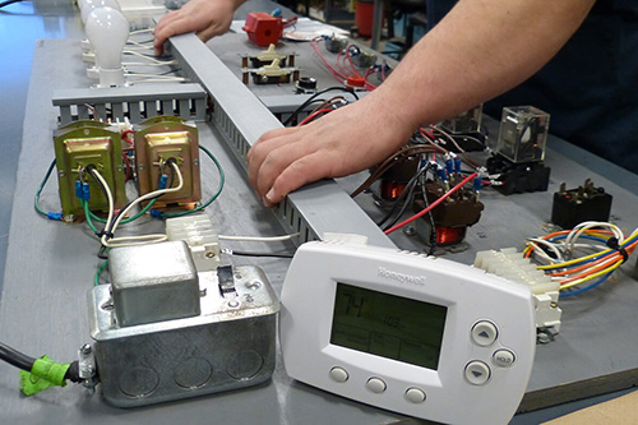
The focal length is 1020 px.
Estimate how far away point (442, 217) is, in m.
0.71
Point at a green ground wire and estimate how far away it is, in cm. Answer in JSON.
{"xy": [124, 220], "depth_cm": 74.1}
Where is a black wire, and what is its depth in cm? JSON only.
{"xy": [431, 220], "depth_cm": 71.7}
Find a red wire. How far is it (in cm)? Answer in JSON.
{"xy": [431, 204], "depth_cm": 71.7}
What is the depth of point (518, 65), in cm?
74.3
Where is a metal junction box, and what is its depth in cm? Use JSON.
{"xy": [185, 338], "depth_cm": 56.4}
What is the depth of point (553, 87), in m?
1.03
